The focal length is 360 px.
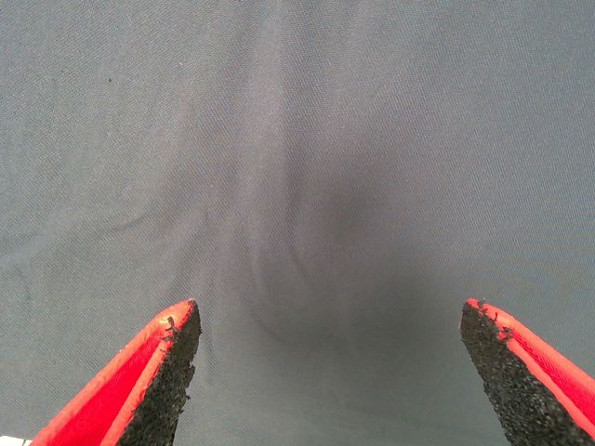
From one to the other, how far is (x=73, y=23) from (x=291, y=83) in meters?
0.087

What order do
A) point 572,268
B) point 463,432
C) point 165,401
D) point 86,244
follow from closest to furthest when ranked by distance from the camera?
point 165,401 < point 86,244 < point 572,268 < point 463,432

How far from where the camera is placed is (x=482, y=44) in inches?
6.38

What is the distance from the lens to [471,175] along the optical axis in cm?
18.1

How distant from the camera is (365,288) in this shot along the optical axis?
191 mm

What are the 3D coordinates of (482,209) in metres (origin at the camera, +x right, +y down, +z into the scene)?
(0.096, -0.011, 0.188)

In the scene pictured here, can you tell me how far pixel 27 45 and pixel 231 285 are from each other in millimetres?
129

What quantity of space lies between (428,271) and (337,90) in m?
0.105

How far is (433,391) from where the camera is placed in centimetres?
22.0

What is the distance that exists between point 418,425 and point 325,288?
0.391ft

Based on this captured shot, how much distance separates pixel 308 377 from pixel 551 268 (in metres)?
0.154

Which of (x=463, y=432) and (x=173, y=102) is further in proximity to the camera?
(x=463, y=432)

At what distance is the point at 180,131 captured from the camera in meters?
0.154

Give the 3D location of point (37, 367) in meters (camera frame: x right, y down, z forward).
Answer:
(-0.131, 0.069, 0.177)

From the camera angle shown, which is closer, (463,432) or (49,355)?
(49,355)

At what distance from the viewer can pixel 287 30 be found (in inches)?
5.86

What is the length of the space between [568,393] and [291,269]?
12.8 cm

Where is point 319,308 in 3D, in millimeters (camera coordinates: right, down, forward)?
(10, 42, 191)

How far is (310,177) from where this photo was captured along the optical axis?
0.169 meters

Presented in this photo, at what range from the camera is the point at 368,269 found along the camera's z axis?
0.188 meters

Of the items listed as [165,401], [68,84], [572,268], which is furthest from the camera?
[572,268]

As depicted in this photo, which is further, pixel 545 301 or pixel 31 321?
pixel 545 301

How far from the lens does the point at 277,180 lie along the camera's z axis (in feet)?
0.548
